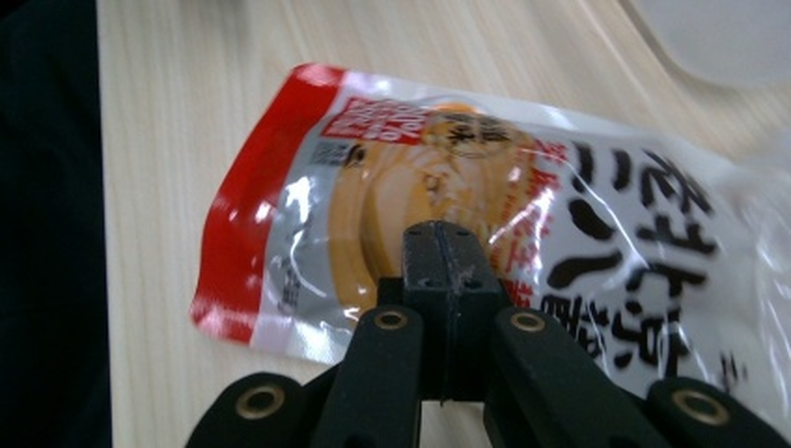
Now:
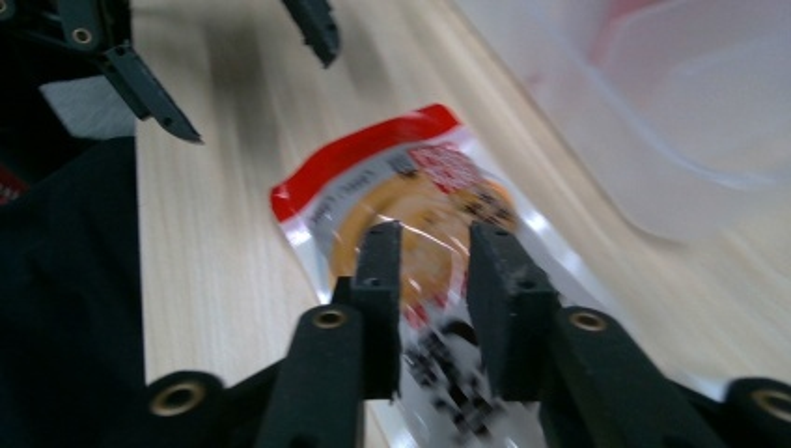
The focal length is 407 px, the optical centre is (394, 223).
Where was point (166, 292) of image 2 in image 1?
[128, 130]
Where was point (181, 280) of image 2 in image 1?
[145, 119]
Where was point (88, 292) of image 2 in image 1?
[55, 145]
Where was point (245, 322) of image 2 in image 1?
[214, 163]
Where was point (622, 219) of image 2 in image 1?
[664, 67]
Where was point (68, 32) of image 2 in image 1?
moved
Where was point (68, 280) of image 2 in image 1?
[32, 131]
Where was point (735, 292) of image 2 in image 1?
out of view
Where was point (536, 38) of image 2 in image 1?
out of view
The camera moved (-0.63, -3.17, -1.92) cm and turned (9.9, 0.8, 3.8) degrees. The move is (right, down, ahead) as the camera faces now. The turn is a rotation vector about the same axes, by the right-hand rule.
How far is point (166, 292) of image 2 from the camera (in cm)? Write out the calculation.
Same point in image 1: (128, 130)
Lens distortion: small
Corrected for the turn = (128, 130) rotated by (-9.9, -0.8, -3.8) degrees = (122, 219)
Disparity in y = 219 - 292 = -73 px
Pixels from centre = 219 - 223 = -4 px
Depth = (focal length * move down - pixels from centre * move ahead) / disparity = (407 * (-3.17) - (-4) * (-1.92)) / (-73) = (-1290.19 - 7.68) / (-73) = -1297.87 / (-73) = 17.8 cm
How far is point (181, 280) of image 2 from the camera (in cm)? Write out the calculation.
Same point in image 1: (145, 119)
Lens distortion: small
Corrected for the turn = (145, 119) rotated by (-9.9, -0.8, -3.8) degrees = (140, 207)
Disparity in y = 207 - 280 = -73 px
Pixels from centre = 207 - 223 = -16 px
Depth = (focal length * move down - pixels from centre * move ahead) / disparity = (407 * (-3.17) - (-16) * (-1.92)) / (-73) = (-1290.19 - 30.72) / (-73) = -1320.91 / (-73) = 18.1 cm
